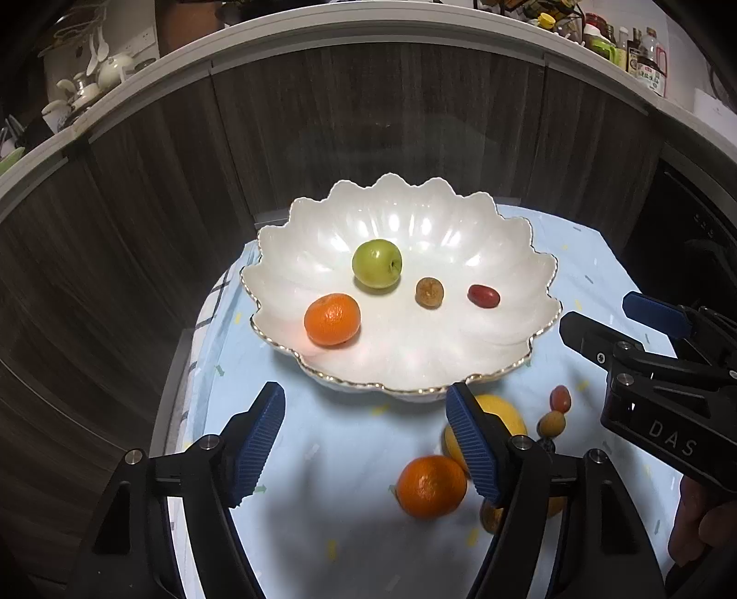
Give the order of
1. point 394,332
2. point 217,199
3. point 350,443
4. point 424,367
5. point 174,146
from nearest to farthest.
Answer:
point 350,443 → point 424,367 → point 394,332 → point 174,146 → point 217,199

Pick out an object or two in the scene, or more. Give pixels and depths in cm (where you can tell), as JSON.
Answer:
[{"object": "red grape tomato", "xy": [483, 295], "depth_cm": 25.5}, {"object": "scalloped white bowl", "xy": [506, 285], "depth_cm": 26.2}, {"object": "mandarin", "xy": [331, 320], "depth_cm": 21.9}, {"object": "pale blue cloth", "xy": [322, 460], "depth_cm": 18.6}, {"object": "green apple", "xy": [377, 263], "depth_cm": 25.8}, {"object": "yellow fruit", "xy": [500, 412]}]

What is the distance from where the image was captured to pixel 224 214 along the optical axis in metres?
0.517

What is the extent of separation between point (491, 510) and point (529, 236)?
0.251 meters

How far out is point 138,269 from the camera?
0.583 meters

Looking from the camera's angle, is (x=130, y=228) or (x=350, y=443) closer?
(x=350, y=443)

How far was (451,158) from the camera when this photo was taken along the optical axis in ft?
1.495

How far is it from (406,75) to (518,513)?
52.1cm

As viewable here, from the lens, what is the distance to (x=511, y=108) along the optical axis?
364 millimetres

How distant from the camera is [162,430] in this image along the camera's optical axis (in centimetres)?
61.3

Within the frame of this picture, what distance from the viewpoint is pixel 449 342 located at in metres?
0.242

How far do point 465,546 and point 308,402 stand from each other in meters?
0.166

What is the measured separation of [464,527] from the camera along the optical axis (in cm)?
14.6

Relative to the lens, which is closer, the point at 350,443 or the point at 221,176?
the point at 350,443

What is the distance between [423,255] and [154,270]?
0.697 metres

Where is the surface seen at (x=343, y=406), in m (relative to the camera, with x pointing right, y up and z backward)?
(-0.017, -0.073, -0.214)

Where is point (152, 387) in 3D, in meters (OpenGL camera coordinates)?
(-0.592, -0.206, -0.605)

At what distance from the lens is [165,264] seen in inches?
23.41
